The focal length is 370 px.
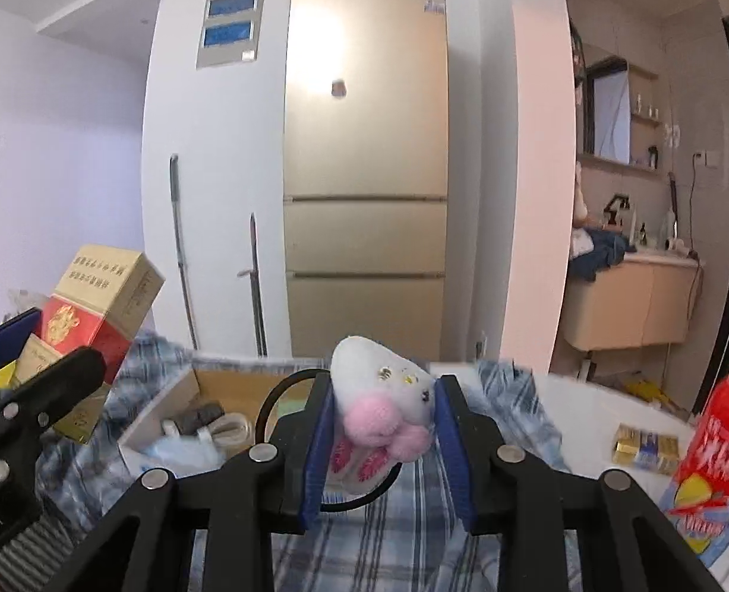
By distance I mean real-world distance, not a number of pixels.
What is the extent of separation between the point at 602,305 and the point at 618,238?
0.276 m

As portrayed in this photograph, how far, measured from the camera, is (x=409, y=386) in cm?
11.0

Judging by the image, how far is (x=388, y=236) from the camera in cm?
113.7

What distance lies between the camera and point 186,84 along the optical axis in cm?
144.7

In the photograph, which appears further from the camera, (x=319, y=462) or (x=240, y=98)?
(x=240, y=98)

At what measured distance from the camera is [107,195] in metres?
2.621

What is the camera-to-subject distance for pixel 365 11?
92.3cm

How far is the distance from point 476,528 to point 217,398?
0.443 meters

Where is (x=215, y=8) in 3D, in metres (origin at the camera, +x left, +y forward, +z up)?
(0.787, 1.317, 1.464)

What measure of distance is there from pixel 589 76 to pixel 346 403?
2.165m

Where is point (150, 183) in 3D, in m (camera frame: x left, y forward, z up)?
(1.120, 1.597, 0.577)

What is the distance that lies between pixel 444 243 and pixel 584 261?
577mm

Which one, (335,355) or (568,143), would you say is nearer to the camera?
(335,355)

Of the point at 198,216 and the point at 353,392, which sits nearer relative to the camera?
the point at 353,392

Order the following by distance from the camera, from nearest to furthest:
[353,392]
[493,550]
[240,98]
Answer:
[353,392]
[493,550]
[240,98]

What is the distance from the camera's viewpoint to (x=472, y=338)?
1.695 meters

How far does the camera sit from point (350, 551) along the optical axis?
23.8 cm

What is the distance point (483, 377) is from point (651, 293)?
4.188ft

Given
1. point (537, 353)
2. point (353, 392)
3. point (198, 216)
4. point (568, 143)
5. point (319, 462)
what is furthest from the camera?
point (198, 216)

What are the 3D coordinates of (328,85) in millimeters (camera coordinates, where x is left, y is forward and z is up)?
(118, 1007, 660)

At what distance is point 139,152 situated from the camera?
9.547ft

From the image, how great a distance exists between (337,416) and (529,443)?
299 millimetres

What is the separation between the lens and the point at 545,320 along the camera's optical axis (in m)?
1.283
